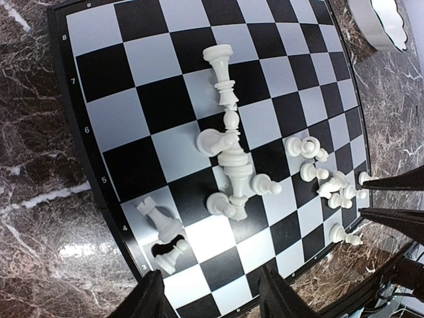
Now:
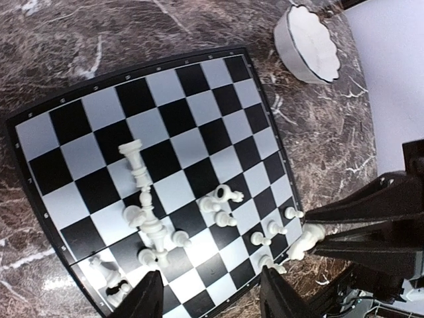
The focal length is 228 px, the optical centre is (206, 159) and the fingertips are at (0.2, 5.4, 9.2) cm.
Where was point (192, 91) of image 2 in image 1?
[281, 19]
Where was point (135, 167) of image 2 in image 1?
[222, 78]
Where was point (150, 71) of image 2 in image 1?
out of view
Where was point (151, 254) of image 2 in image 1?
[226, 200]
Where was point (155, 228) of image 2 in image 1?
[240, 160]
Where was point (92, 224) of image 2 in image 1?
[152, 149]
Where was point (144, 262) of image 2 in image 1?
[215, 210]
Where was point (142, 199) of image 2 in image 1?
[228, 120]
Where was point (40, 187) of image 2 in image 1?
[85, 92]
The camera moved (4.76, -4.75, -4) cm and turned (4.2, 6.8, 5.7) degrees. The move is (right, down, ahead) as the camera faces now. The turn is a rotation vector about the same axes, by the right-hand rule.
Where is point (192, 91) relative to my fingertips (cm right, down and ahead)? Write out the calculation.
Same point in image 1: (281, 19)
Lens distortion: too large to triangulate
Depth by eye ≈ 22.2 cm
Right of the camera ≈ -1.4 cm
Down from the camera ≈ -6.8 cm
From the fingertips = (right, down, depth) − fingertips = (-1.4, -6.8, 22.2) − (0.2, 5.4, 9.2) = (-1.6, -12.2, 13.0) cm
Between the fingers? no
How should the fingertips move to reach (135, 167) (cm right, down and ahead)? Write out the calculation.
Same point in image 1: (222, 78)
Lens distortion: small
Corrected for the turn = (222, 78) rotated by (-4.2, -6.8, -5.7) degrees = (188, 96)
Disparity in y = 96 − 167 = -71 px
Pixels from centre = 96 − 159 = -63 px
Depth = (focal length × move down − pixels from centre × move ahead) / disparity = (228 × (-4.75) − (-63) × (-4)) / (-71) = (-1083 − 252) / (-71) = -1335 / (-71) = 18.8 cm
Right of the camera ≈ -6.0 cm
Down from the camera ≈ 0.6 cm
From the fingertips = (right, down, depth) − fingertips = (-6.0, 0.6, 18.8) − (0.2, 5.4, 9.2) = (-6.2, -4.8, 9.6) cm
Between the fingers? no
